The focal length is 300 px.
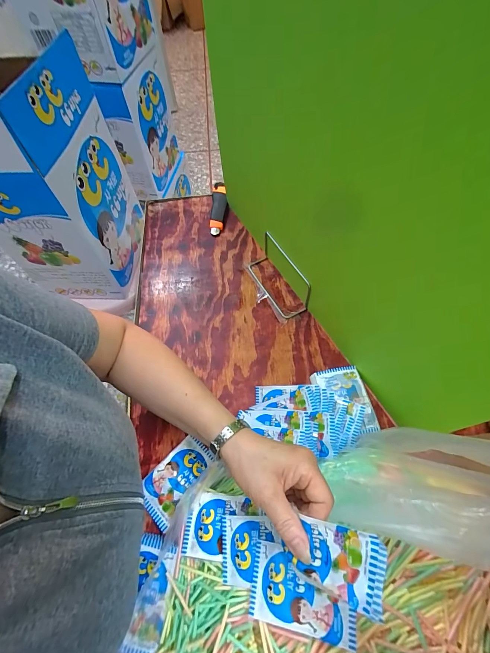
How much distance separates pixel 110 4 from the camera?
781 mm

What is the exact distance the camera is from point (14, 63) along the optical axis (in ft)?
1.904

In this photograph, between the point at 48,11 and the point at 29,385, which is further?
the point at 48,11

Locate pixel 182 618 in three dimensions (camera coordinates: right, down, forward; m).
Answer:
(-0.071, 0.329, 0.333)

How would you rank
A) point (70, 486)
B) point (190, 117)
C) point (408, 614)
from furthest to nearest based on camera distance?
point (190, 117), point (408, 614), point (70, 486)

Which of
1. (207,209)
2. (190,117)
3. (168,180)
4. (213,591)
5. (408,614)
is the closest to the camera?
(408,614)

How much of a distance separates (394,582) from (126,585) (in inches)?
10.31

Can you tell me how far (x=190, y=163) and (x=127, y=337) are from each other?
6.276ft

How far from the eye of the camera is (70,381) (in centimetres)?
25.7

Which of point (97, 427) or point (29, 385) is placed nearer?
point (29, 385)

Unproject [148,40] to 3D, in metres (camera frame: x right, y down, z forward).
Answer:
(-0.315, -0.934, 0.966)

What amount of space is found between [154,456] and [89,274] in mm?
519

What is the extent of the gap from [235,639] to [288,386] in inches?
11.25

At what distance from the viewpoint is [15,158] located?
587 mm

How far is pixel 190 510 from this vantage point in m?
0.383

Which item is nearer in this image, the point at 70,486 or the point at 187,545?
the point at 70,486

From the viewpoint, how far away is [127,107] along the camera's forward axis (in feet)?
2.965

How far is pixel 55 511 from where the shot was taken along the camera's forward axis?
0.207 metres

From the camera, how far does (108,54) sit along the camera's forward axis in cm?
80.2

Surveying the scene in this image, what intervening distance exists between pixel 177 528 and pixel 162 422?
148mm

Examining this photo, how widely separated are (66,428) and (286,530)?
0.202m

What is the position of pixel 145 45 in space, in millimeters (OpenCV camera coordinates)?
(-319, -902, 950)

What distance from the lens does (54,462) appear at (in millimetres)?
214
